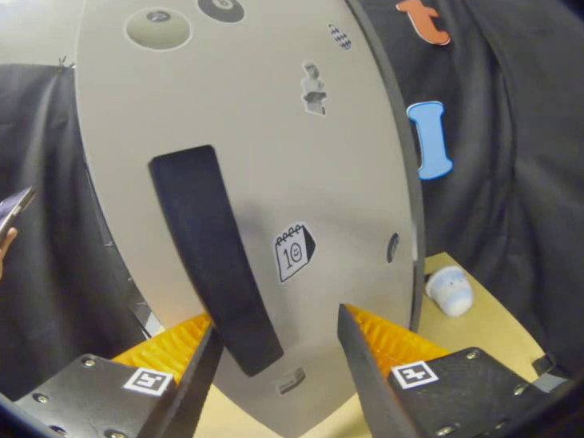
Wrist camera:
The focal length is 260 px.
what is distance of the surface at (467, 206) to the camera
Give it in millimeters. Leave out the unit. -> 876
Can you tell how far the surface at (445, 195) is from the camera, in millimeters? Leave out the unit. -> 868
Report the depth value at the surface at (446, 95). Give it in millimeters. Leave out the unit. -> 715
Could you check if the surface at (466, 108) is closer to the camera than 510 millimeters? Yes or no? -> No
